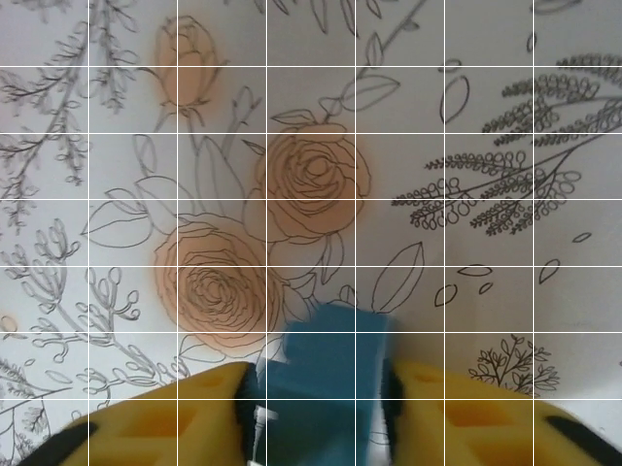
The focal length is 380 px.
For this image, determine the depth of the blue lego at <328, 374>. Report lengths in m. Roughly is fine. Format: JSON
{"value_m": 0.08}
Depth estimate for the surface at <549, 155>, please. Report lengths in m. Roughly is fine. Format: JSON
{"value_m": 0.07}
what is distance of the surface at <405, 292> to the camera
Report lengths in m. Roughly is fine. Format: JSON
{"value_m": 0.09}
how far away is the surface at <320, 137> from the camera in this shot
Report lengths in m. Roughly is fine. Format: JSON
{"value_m": 0.08}
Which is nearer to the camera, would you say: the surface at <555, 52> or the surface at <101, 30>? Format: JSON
{"value": "surface at <555, 52>"}
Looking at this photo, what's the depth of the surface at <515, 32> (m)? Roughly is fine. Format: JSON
{"value_m": 0.07}
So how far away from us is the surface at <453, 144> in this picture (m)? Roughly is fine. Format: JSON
{"value_m": 0.08}
